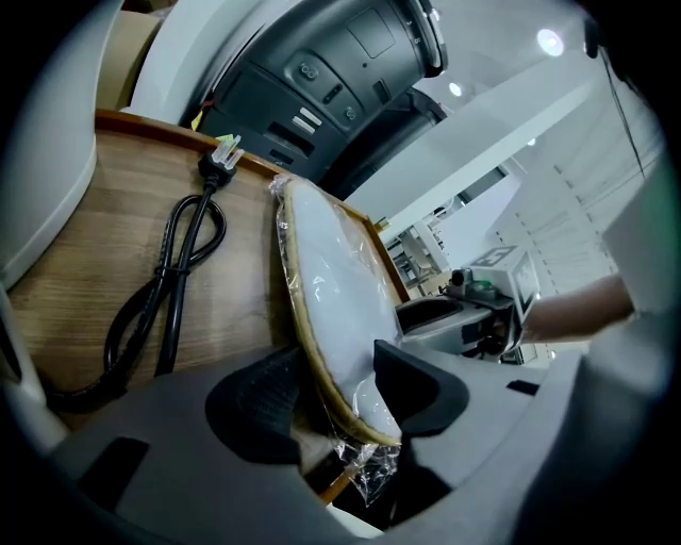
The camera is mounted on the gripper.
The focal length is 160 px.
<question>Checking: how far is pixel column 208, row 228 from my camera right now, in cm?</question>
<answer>Roughly 9.4 cm</answer>
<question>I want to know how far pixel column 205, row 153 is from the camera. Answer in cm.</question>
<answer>Roughly 9.2 cm</answer>
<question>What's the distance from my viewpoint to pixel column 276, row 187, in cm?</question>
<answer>Roughly 16.1 cm</answer>
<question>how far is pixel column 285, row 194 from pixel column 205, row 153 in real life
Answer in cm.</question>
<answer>Roughly 7.9 cm</answer>
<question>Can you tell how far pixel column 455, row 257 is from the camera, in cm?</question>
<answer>Roughly 438.2 cm</answer>
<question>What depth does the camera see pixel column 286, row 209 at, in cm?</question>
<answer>Roughly 12.6 cm</answer>
